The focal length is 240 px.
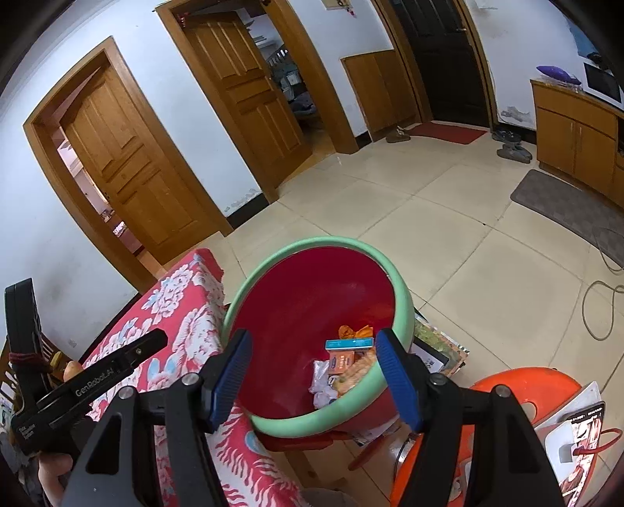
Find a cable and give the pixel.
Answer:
[597,312]

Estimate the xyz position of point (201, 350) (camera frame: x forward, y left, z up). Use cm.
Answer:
(24.5, 12.9, -9.2)

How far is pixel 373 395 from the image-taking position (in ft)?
0.53

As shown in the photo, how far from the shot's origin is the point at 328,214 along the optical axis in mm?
1409

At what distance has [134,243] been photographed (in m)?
2.61

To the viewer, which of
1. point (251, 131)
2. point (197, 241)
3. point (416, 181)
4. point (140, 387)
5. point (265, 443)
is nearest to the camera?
point (265, 443)

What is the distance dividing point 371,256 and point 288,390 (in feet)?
0.88

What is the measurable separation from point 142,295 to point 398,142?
258.9 cm

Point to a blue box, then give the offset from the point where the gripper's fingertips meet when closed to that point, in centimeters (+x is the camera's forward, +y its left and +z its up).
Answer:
[348,344], offset (29.1, -6.3, -9.7)

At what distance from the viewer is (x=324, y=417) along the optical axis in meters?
0.16

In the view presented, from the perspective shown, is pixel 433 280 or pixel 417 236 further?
pixel 417 236

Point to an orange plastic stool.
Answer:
(527, 385)

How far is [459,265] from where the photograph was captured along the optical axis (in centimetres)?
79.0

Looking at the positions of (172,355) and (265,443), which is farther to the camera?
(172,355)

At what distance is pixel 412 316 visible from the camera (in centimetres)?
19.9

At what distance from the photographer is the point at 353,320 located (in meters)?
0.43

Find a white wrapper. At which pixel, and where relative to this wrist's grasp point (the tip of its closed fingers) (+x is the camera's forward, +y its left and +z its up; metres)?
[321,374], offset (0.293, -0.014, -0.158)

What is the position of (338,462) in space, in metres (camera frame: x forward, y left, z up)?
(0.508, -0.069, -0.535)

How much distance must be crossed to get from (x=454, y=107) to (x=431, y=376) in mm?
2683

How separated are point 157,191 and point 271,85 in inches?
58.20

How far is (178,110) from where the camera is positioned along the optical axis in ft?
3.87
